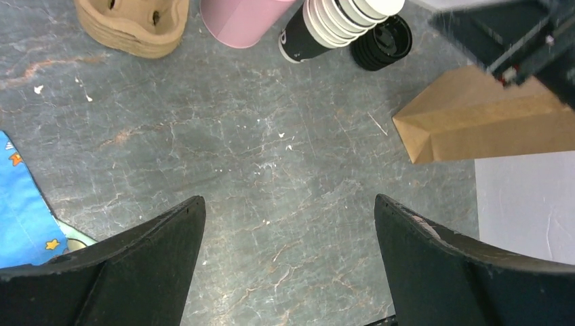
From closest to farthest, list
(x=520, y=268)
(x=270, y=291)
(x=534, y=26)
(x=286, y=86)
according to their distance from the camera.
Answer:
1. (x=520, y=268)
2. (x=534, y=26)
3. (x=270, y=291)
4. (x=286, y=86)

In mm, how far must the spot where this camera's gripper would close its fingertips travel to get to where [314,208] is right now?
369

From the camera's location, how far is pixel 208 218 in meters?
0.418

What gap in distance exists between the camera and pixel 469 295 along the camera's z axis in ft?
0.226

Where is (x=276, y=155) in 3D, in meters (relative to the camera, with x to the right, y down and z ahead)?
(-0.026, -0.013, 0.481)

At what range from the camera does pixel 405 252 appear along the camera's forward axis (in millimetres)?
107

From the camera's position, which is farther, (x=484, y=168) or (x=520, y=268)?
(x=484, y=168)

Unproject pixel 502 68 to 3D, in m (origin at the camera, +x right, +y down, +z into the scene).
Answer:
(0.191, -0.087, 0.264)

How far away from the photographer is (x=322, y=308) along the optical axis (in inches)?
19.88

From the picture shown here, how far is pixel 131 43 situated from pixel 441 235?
0.355 meters

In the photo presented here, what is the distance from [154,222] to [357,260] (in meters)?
0.505

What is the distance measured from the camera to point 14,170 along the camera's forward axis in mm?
312

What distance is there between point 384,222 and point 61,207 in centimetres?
36.8

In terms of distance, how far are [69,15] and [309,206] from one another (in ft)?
1.379

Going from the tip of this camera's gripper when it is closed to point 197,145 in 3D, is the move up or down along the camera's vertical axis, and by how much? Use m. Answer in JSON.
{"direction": "up", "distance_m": 0.045}

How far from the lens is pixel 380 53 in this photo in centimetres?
53.0

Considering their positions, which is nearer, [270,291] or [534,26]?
[534,26]

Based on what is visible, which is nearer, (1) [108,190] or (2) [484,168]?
(1) [108,190]

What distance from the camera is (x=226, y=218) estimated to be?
43.1 cm

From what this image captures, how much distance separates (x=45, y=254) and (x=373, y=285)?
0.516 meters

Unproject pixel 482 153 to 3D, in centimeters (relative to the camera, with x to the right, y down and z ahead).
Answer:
(34.7, -1.9, 53.1)

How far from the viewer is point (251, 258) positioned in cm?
44.7

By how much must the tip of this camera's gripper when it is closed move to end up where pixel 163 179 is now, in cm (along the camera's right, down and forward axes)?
(-17.0, 0.2, 24.2)

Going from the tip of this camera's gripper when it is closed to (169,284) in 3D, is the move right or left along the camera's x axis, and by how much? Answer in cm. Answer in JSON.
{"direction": "left", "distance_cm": 4.2}

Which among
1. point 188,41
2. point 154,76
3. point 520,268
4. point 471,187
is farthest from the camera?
point 471,187

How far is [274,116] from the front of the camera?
485mm

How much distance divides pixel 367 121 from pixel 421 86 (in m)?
0.211
